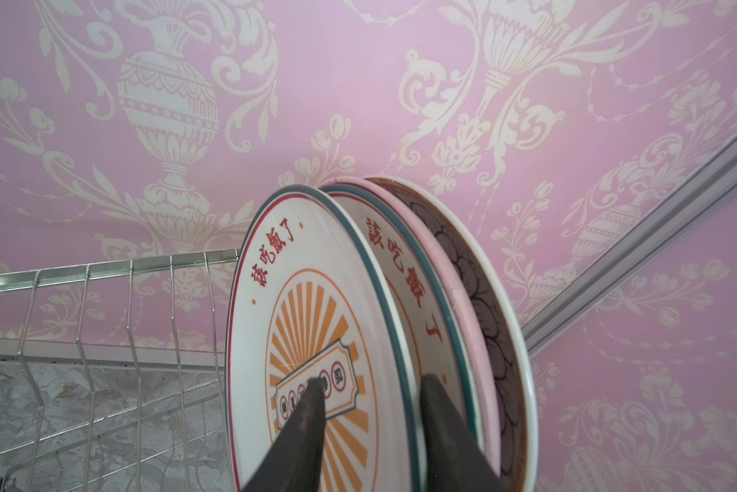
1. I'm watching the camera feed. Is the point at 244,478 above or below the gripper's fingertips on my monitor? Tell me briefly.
In the photo, the point at 244,478 is below the gripper's fingertips.
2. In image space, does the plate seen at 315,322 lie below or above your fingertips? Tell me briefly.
The plate seen at 315,322 appears above the fingertips in the photo.
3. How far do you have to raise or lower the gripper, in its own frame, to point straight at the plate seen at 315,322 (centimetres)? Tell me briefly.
Move the gripper 2.7 cm down.
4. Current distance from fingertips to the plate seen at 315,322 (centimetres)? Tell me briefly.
6.9 cm in a straight line.
